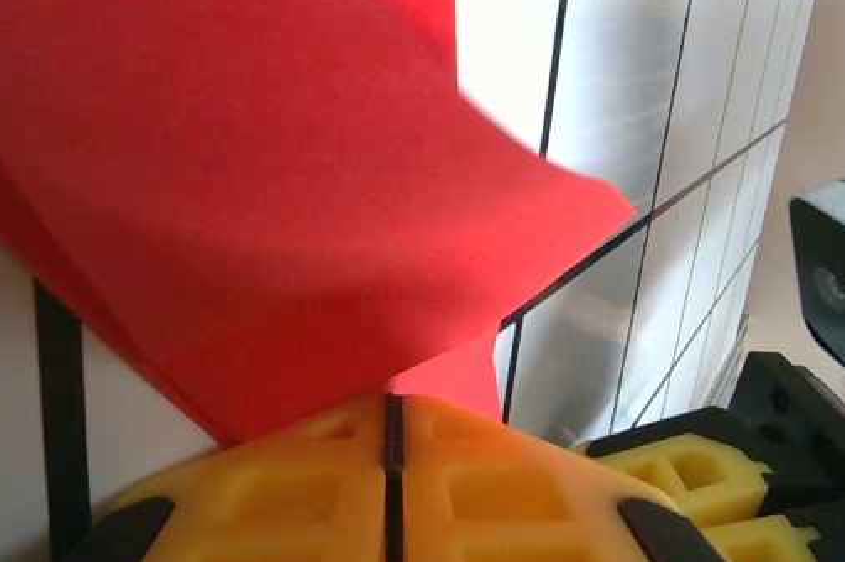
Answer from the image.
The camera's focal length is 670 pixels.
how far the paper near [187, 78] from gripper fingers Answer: 2.3 inches
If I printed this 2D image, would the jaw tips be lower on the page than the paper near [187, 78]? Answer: yes
